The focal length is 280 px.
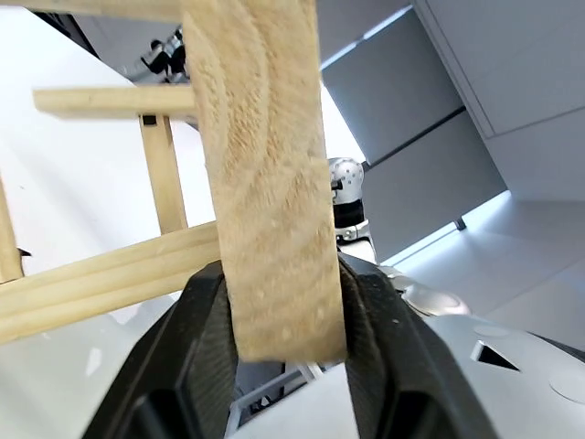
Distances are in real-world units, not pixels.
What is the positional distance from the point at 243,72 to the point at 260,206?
0.034m

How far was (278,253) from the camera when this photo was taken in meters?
0.076

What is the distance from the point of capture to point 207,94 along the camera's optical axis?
7.1 cm

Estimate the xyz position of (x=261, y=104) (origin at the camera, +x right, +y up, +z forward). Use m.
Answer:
(-0.008, 0.034, 0.071)

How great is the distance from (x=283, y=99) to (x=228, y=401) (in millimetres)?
77

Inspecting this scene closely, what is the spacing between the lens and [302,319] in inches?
3.02

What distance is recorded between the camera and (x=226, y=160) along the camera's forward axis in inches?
2.92

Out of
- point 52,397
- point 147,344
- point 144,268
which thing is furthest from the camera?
point 52,397

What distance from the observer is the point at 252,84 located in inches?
2.77

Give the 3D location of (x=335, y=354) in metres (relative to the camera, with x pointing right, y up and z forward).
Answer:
(0.012, -0.032, 0.077)

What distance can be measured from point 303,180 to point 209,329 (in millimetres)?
44

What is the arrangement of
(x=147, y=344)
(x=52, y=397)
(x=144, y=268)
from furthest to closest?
(x=52, y=397) → (x=144, y=268) → (x=147, y=344)

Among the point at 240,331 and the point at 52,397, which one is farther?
the point at 52,397

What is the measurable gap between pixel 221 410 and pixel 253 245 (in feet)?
0.133

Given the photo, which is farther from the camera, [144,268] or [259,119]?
[144,268]

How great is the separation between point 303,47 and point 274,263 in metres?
0.056

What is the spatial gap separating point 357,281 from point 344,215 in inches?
13.04

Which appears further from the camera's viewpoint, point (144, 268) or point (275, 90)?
point (144, 268)

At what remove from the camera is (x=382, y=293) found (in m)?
0.066

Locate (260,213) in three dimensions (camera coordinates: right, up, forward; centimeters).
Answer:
(-0.9, 0.7, 7.6)

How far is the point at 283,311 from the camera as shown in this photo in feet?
0.252

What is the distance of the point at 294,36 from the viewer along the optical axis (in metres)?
0.070

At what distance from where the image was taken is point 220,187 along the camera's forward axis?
76 millimetres
